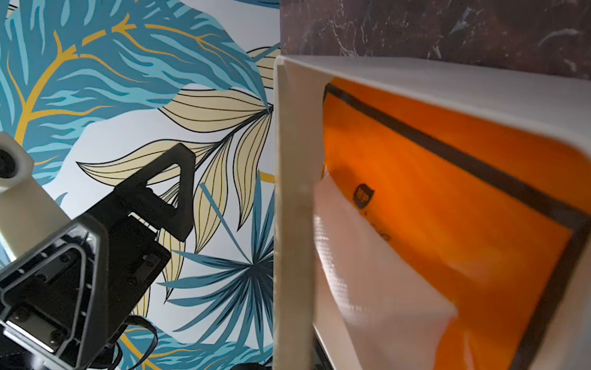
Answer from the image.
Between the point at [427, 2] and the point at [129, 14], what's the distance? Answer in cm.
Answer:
47.8 cm
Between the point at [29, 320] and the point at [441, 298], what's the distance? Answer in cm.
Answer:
20.1 cm
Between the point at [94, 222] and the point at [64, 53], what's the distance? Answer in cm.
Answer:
48.9 cm
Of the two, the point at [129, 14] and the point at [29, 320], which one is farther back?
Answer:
The point at [129, 14]
